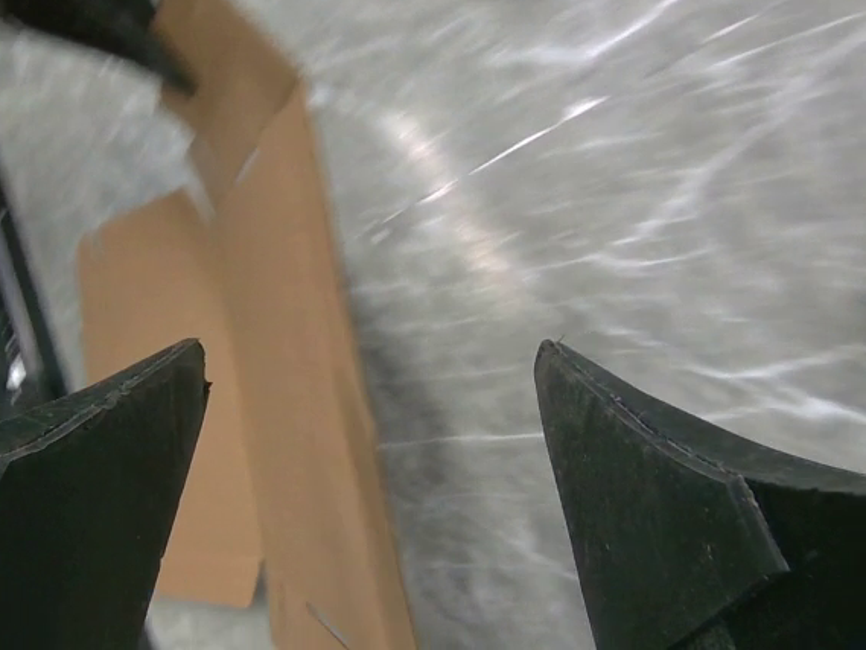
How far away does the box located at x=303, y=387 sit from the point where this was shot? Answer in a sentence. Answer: Measured from the camera, the box is 219 mm away.
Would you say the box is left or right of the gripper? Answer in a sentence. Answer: To grasp the box, the jaws have to slide left.
